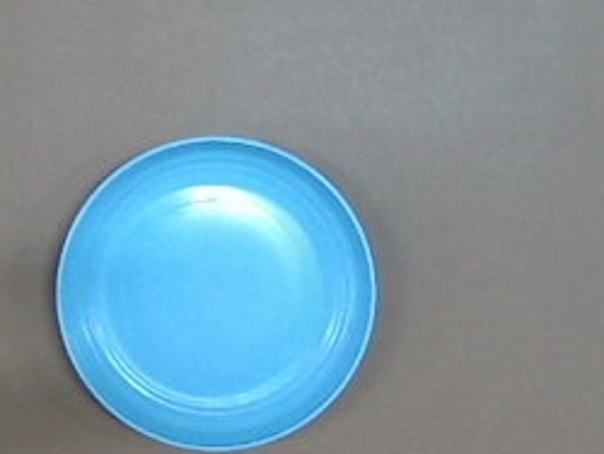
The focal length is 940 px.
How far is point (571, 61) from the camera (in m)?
0.58
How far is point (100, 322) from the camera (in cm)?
59.6
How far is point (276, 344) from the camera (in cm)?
59.8
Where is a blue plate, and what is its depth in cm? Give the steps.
Position in the image: (216, 271)
Edge pixels: (56, 294), (373, 294)
Apparent size = 373 − 56 = 317 px
Actual size ≈ 19.7 cm
Distance from the camera = focal length × actual size / apparent size = 940 × 19.7 / 317 = 58.4 cm
